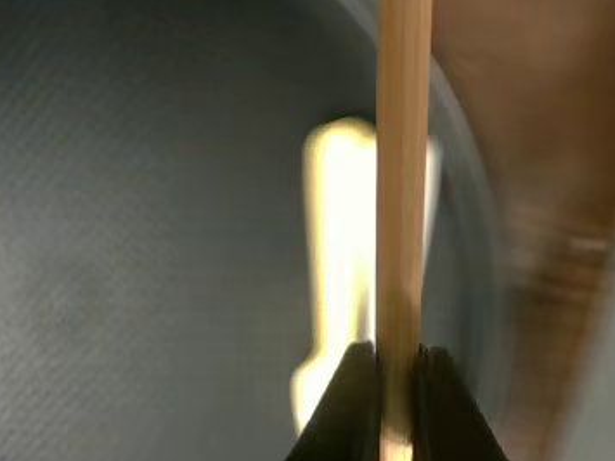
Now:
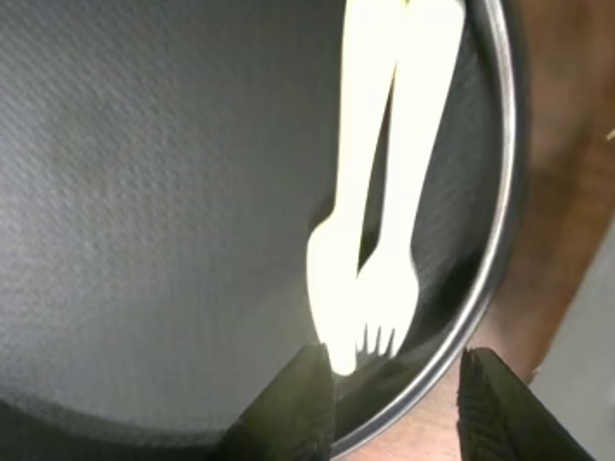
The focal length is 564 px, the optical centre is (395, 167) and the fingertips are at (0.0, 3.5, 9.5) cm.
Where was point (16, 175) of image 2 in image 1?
out of view
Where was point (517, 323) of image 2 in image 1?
[517, 439]
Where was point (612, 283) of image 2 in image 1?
[610, 395]
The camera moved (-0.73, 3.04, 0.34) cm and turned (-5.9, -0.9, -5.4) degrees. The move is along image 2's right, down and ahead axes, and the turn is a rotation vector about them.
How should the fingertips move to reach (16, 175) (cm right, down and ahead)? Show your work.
Match in image 1: out of view, so can't triangulate
Depth ~ 25.3 cm
Right of the camera ~ -17.2 cm
Down from the camera ~ 0.4 cm
Offset = (right, down, depth) - fingertips = (-17.2, 0.4, 25.3) - (0.0, 3.5, 9.5) = (-17.2, -3.1, 15.8) cm
If I closed now, would that point be between the fingertips? no
